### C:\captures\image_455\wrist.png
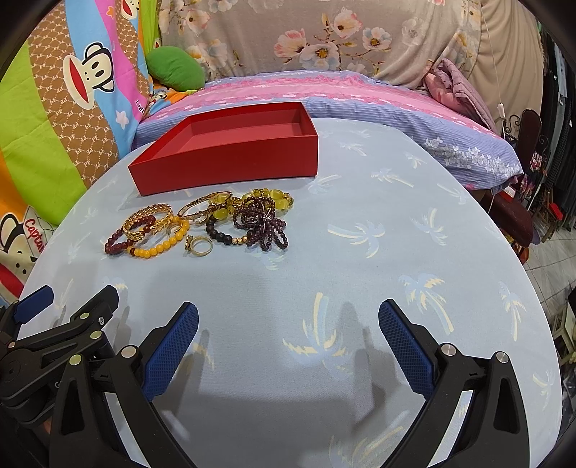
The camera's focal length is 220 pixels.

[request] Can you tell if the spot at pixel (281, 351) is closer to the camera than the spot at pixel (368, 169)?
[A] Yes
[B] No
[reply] A
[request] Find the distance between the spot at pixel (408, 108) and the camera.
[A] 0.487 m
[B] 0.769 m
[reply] A
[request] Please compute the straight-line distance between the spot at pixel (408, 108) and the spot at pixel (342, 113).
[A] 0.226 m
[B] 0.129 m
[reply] A
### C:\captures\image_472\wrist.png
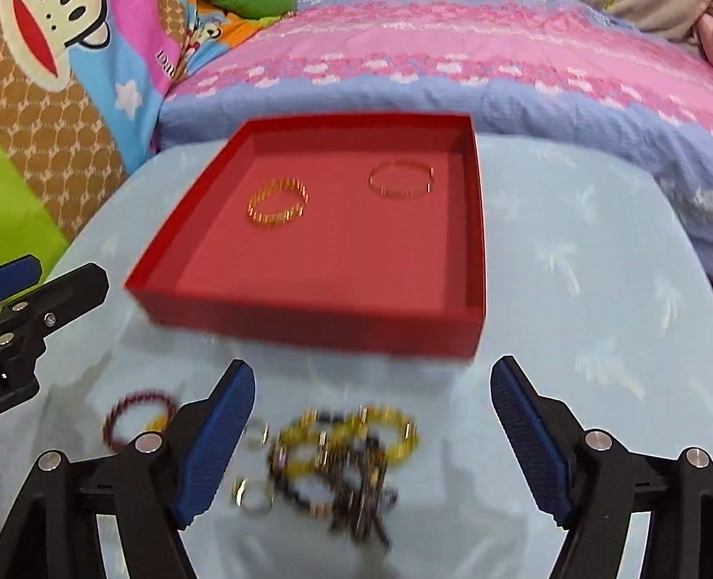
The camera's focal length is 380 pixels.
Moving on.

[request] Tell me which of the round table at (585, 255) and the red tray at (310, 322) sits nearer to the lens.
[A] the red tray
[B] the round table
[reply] A
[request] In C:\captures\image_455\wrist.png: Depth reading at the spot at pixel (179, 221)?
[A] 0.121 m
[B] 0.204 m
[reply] B
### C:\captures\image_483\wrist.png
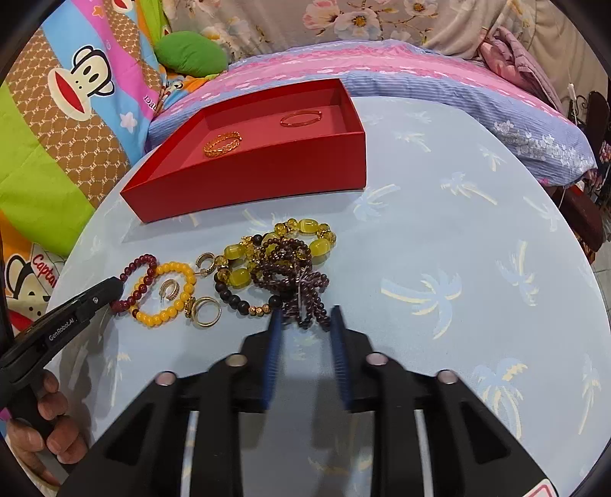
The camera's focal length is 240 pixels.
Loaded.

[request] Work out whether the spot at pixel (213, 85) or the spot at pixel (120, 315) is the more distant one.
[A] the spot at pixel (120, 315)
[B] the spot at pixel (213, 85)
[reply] B
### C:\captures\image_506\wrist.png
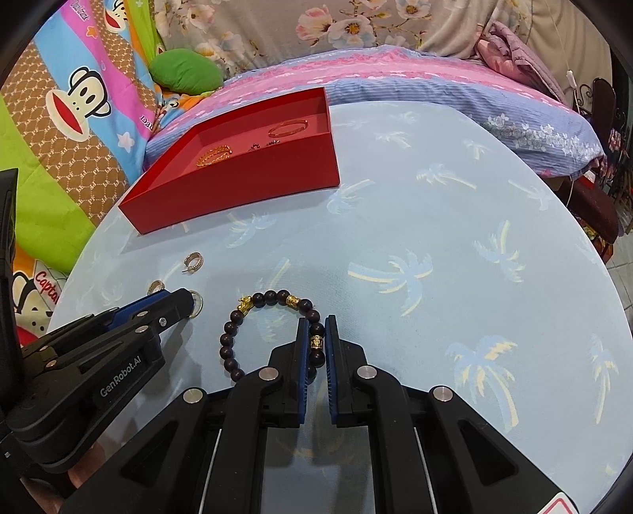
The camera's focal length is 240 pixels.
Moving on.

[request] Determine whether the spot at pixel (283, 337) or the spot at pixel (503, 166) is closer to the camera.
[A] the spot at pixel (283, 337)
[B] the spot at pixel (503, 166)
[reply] A
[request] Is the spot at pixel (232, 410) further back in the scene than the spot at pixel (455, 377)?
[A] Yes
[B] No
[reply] B
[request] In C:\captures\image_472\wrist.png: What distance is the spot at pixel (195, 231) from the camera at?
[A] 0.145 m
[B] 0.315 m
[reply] B
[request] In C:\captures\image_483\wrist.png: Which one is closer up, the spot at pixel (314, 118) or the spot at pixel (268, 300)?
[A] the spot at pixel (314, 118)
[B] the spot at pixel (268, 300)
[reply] B
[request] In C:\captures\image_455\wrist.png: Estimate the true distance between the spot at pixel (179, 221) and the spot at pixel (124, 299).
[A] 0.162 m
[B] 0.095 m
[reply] B
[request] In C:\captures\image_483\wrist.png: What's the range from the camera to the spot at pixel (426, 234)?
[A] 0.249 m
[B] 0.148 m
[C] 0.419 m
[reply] B
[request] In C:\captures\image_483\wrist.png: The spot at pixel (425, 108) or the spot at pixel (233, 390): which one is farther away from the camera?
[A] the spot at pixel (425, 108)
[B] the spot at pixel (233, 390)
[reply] A
